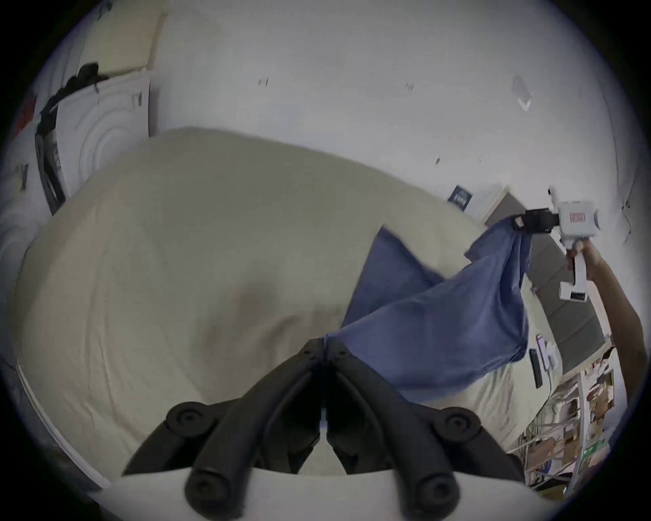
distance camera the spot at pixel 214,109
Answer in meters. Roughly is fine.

Close to 0.64 meters.

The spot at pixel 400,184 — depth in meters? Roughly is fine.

0.91 meters.

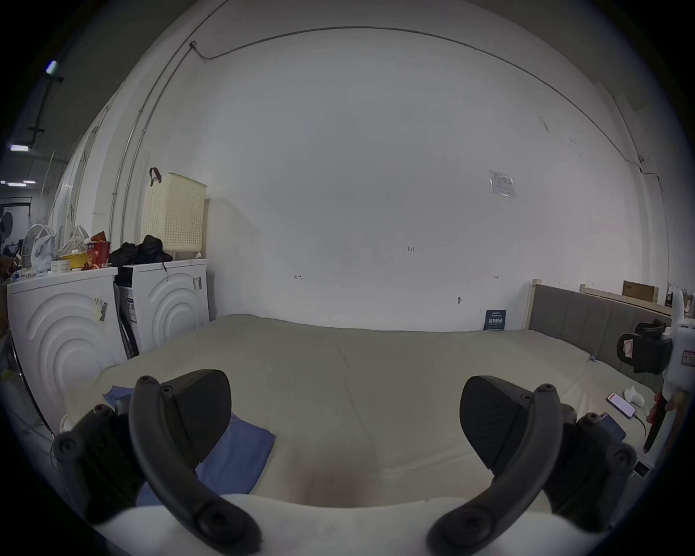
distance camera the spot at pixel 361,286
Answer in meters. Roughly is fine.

Close to 1.17 meters.

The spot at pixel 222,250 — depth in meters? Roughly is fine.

1.20 meters.

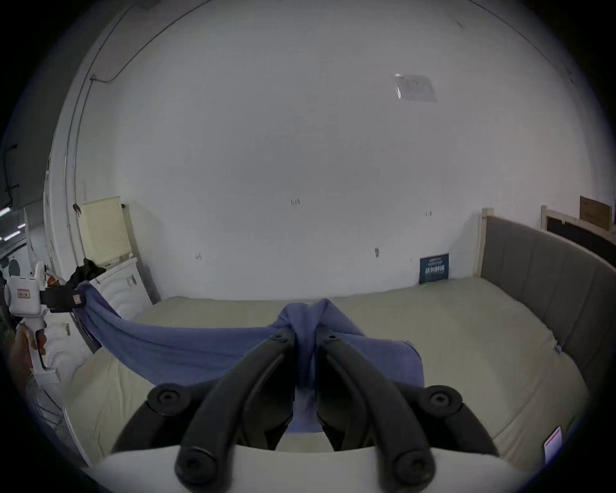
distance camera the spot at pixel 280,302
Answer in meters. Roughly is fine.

Close to 0.89 meters.

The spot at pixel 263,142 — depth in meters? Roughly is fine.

0.74 meters.

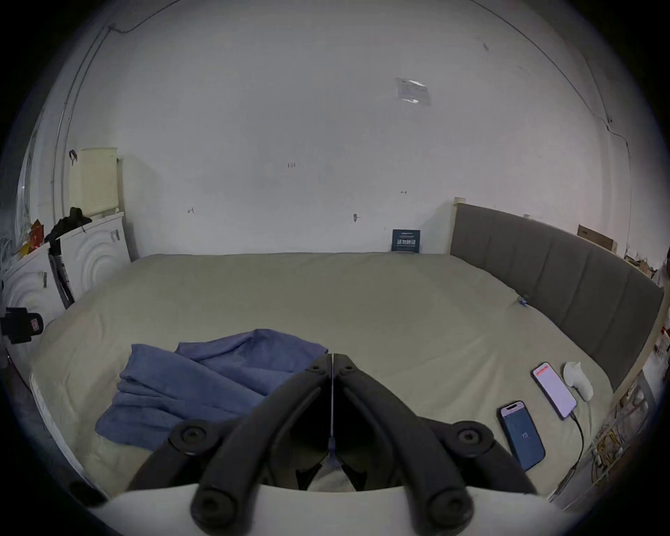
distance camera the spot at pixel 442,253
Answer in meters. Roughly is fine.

Close to 1.15 meters.

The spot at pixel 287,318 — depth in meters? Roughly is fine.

0.50 meters.

